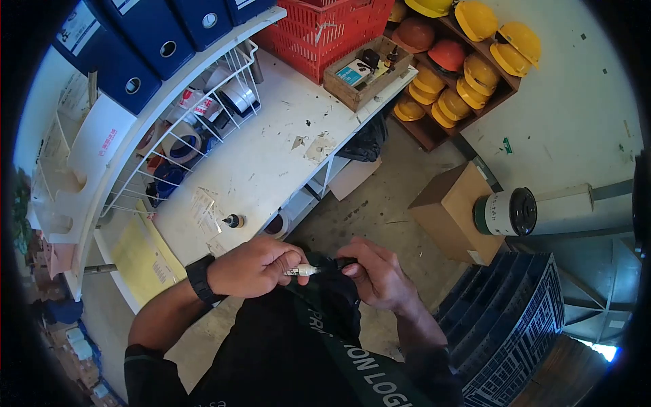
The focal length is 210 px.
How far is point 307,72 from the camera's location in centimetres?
47.2

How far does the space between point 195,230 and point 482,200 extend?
1268 millimetres

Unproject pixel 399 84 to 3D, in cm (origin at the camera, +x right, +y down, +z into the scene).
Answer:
(19.1, -33.0, 49.9)

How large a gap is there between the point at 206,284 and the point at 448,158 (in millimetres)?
1757

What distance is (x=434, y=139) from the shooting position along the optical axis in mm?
1421

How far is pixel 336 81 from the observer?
41.5 cm

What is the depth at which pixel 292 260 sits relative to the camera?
0.783ft

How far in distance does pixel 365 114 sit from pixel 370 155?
328mm

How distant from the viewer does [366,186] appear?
1428 mm

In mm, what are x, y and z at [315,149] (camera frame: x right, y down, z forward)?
(-36, -121, 464)

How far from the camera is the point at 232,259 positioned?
8.19 inches

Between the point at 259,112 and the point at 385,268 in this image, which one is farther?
the point at 259,112

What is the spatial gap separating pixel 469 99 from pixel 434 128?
619 millimetres

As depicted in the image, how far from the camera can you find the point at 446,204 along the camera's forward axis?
3.122 ft

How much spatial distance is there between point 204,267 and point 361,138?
2.383 ft

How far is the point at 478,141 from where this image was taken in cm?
124.6

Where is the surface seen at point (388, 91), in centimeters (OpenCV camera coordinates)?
(15.6, -30.0, 49.6)

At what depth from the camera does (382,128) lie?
2.602 ft

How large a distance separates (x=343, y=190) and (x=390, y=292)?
2.573 ft
